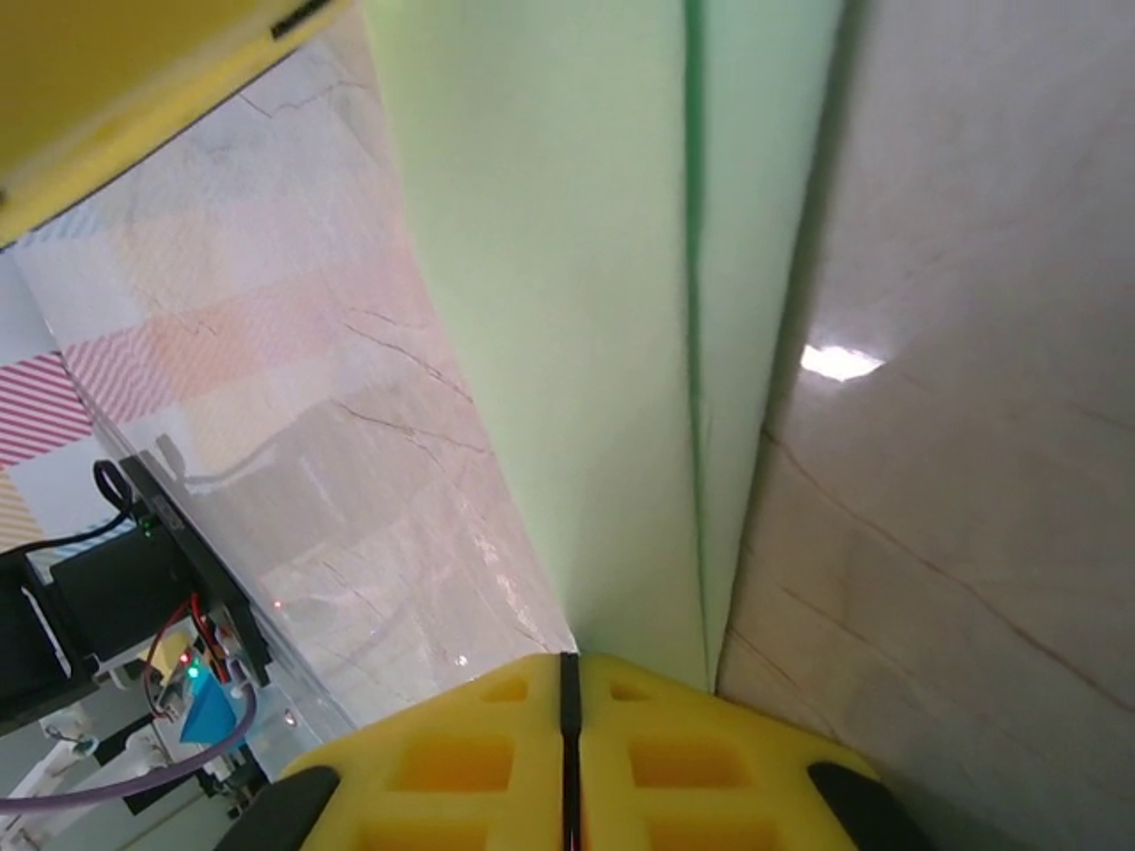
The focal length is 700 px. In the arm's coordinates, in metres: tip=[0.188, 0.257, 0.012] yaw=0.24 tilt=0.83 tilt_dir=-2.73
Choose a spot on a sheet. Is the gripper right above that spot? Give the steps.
Sheet: at (568, 320)
Spot straight below the gripper: (599, 667)
Offset right in the image ≈ -0.004 m
Offset up in the image ≈ 0.050 m
Image right, in the arm's axes = (cos(yaw), sin(yaw)) = (cos(0.24), sin(0.24)) = (0.971, 0.238)
Image up, in the arm's axes = (-sin(yaw), cos(yaw)) = (-0.238, 0.971)
Move = offset right × image right + offset up × image up = -0.004 × (0.971, 0.238) + 0.050 × (-0.238, 0.971) = (-0.016, 0.048) m
Target = tip + move = (0.188, 0.257) + (-0.016, 0.048) = (0.172, 0.305) m
Distance to move = √((-0.016)² + 0.048²) = 0.051 m
Lined up (within 0.02 m)? 0.051 ≥ 0.02, so no
